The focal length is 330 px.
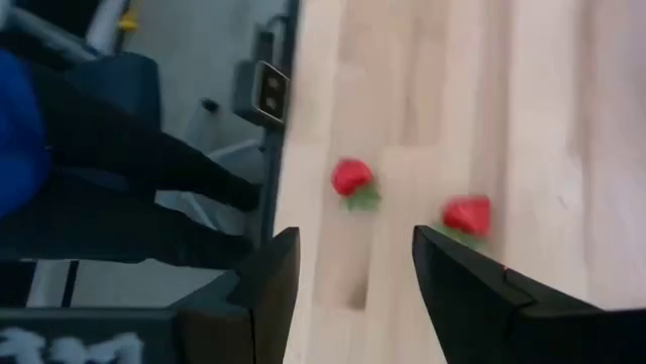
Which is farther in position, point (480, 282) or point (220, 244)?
point (220, 244)

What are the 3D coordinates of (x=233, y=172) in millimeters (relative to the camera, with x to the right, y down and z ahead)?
(-378, -48, 1363)

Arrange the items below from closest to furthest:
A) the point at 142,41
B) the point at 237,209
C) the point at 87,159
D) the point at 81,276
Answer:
the point at 87,159, the point at 237,209, the point at 81,276, the point at 142,41

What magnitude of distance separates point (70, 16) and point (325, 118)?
2213 millimetres

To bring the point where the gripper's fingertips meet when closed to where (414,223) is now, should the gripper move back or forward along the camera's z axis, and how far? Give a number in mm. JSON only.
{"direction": "forward", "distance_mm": 140}

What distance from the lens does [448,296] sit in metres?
0.081

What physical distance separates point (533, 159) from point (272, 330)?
22.3cm

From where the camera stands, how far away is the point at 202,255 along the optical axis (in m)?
0.965

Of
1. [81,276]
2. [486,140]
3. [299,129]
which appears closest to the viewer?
[486,140]

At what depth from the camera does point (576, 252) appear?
0.206 meters

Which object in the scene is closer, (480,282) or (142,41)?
(480,282)

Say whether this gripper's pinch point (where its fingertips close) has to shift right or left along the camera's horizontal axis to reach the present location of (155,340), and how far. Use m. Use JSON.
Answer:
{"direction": "left", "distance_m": 0.029}

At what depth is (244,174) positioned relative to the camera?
4.423 ft

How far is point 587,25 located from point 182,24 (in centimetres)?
185.8

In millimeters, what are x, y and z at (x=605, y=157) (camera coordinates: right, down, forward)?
(180, -17, 207)

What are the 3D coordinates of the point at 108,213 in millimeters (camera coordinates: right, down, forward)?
(-473, 66, 710)

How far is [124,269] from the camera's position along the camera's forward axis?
1.498 m

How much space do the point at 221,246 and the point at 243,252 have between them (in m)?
0.124

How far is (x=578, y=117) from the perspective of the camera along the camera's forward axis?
8.49 inches

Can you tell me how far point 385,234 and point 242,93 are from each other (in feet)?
0.533

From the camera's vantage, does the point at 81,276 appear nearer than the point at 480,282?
No

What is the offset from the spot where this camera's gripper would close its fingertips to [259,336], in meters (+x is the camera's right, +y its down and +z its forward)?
(-0.023, 0.011, -0.045)

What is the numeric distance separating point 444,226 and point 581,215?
85mm

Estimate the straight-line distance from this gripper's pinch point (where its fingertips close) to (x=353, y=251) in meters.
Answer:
0.161

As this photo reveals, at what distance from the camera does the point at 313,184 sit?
288 mm

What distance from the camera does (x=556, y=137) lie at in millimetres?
219

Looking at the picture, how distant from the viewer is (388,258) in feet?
0.830
